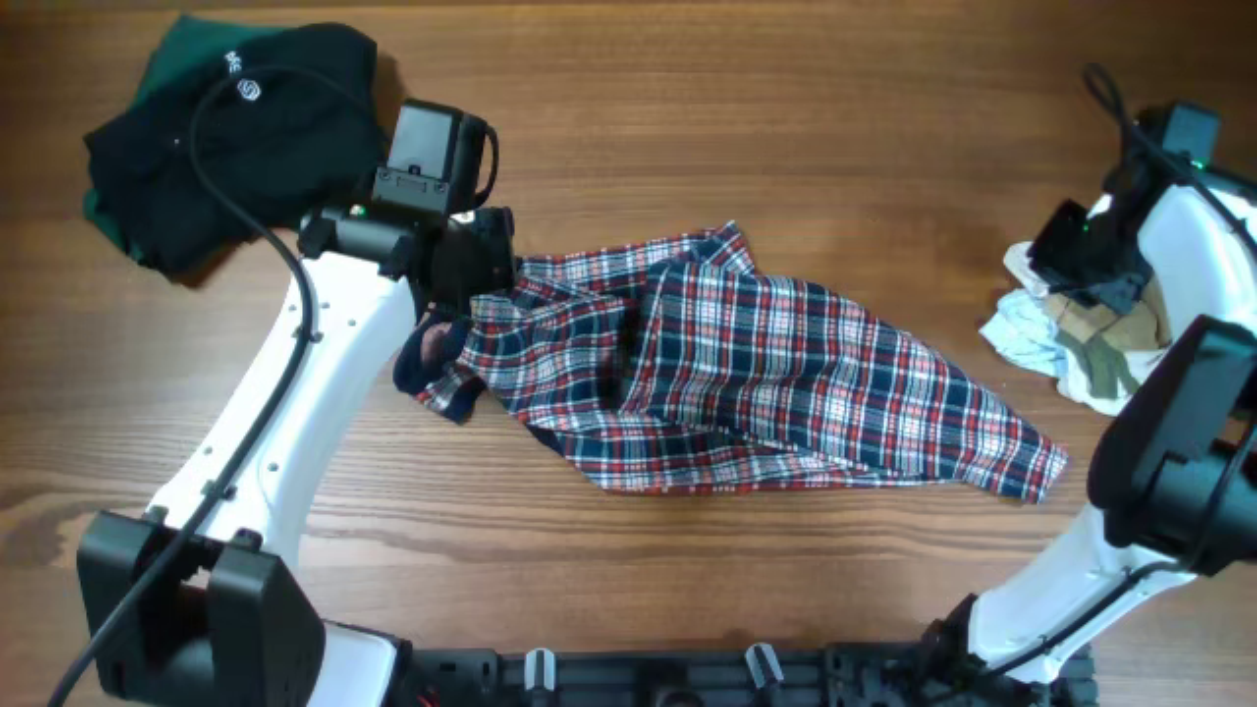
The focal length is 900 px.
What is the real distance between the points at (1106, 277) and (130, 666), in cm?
76.8
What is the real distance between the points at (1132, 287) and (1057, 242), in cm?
7.5
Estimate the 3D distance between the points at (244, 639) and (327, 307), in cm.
17.8
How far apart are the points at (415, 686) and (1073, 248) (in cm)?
67.5
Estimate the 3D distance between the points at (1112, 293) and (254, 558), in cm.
73.8
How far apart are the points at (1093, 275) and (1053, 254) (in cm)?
4.4
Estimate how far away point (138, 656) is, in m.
0.427
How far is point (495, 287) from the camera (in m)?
0.713
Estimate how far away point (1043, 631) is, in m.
0.616
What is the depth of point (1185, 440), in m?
0.482
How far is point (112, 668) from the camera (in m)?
0.434
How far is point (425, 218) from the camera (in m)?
0.535
